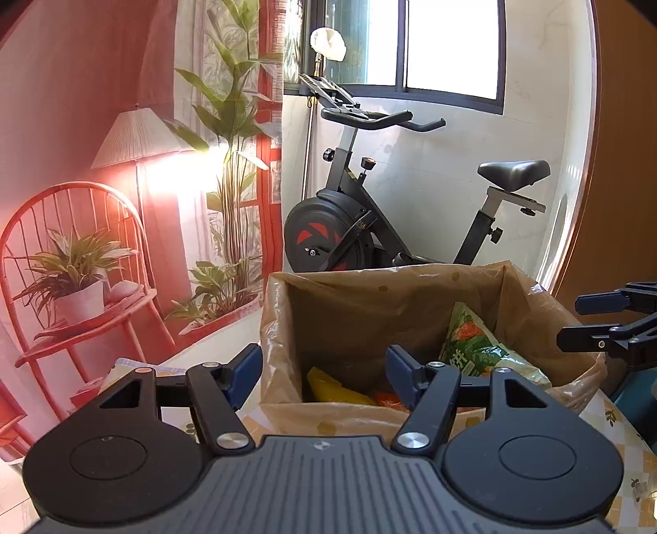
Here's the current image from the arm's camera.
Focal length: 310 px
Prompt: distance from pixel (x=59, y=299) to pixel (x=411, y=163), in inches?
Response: approximately 53.5in

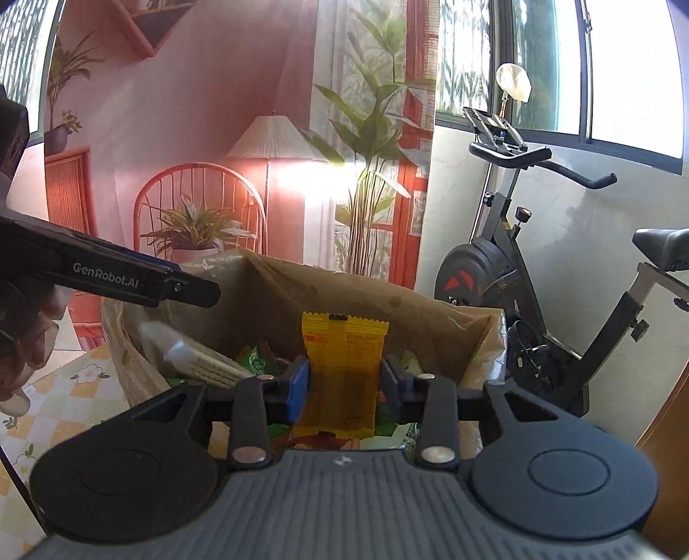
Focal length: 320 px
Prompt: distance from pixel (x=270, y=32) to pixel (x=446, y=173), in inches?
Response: approximately 36.8in

